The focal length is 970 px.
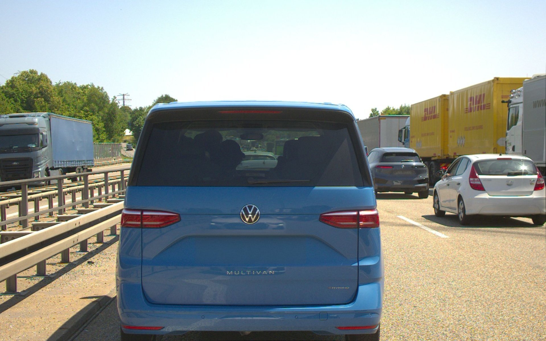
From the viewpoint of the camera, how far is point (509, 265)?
13.2 meters

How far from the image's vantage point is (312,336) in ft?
20.5

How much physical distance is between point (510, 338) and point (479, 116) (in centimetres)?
2897

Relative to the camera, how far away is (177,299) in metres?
6.34

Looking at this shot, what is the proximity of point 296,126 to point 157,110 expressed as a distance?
946 millimetres

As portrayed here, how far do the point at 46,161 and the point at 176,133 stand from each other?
44.9 metres

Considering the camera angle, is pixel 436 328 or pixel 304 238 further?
pixel 436 328

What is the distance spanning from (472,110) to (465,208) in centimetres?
1740

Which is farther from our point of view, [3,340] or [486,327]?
[486,327]

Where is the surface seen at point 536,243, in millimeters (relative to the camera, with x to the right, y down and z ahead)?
(4393, 1259, 16125)

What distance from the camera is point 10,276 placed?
7.93 m

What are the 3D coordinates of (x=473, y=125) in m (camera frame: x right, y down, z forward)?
(7.74, -1.57, 37.37)

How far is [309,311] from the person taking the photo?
6.37 m

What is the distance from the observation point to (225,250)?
644 centimetres

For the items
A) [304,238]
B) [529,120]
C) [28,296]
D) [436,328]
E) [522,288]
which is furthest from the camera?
[529,120]

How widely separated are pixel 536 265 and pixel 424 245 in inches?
113

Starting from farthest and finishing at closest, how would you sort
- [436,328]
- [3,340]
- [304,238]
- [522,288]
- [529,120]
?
1. [529,120]
2. [522,288]
3. [436,328]
4. [3,340]
5. [304,238]

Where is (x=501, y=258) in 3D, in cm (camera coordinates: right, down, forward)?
(328, 130, 1391)

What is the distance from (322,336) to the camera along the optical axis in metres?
6.28

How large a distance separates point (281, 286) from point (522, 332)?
2.93 meters

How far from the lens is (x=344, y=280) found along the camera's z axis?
20.7 ft

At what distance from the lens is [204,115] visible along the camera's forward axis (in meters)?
6.40

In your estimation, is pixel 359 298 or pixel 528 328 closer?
pixel 359 298
